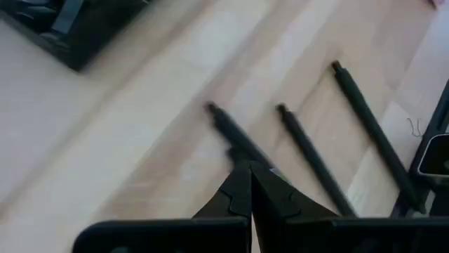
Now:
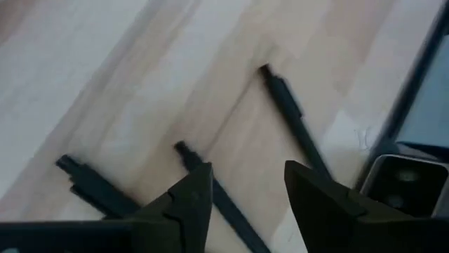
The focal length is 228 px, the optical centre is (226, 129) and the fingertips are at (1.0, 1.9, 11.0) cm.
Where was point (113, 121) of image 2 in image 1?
[238, 86]
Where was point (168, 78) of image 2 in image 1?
[271, 64]
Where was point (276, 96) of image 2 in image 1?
[344, 84]
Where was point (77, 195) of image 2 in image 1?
[214, 128]
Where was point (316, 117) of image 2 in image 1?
[374, 103]
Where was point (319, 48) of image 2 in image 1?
[372, 56]
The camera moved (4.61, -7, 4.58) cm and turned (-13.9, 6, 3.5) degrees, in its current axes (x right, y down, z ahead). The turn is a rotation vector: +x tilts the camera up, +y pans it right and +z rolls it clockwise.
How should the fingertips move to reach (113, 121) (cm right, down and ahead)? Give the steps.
Match in image 1: (238, 86)
Lens distortion: small
With the camera's turn undone = (238, 86) rotated by (13.9, -6, -3.5) degrees = (209, 25)
Shift in x = 209 − 113 = 96 px
Pixels from centre = 209 − 226 = -17 px
Depth = (focal length × move right − pixels from centre × move ahead) / shift = (228 × 4.61 − (-17) × 4.58) / 96 = (1051.08 − (-77.86)) / 96 = 1128.94 / 96 = 11.8 cm
Right of the camera = (x − centre x) × depth / focal length = (113 − 226) × 11.8 / 228 = -5.8 cm
Down from the camera = (y − centre y) × depth / focal length = (121 − 129) × 11.8 / 228 = -0.4 cm
Offset = (right, down, depth) − fingertips = (-5.8, -0.4, 11.8) − (1.0, 1.9, 11.0) = (-6.8, -2.3, 0.8) cm
Between the fingers? no
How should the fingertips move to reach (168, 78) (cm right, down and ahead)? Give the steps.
Match in image 1: (271, 64)
Lens distortion: small
With the camera's turn undone = (271, 64) rotated by (13.9, -6, -3.5) degrees = (244, -2)
Shift in y = -2 − 78 = -80 px
Pixels from centre = -2 − 129 = -131 px
Depth = (focal length × move down − pixels from centre × move ahead) / shift = (228 × (-7) − (-131) × 4.58) / (-80) = (-1596 − (-599.98)) / (-80) = -996.02 / (-80) = 12.5 cm
Right of the camera = (x − centre x) × depth / focal length = (168 − 226) × 12.5 / 228 = -3.2 cm
Down from the camera = (y − centre y) × depth / focal length = (78 − 129) × 12.5 / 228 = -2.8 cm
Offset = (right, down, depth) − fingertips = (-3.2, -2.8, 12.5) − (1.0, 1.9, 11.0) = (-4.2, -4.7, 1.5) cm
Between the fingers? no
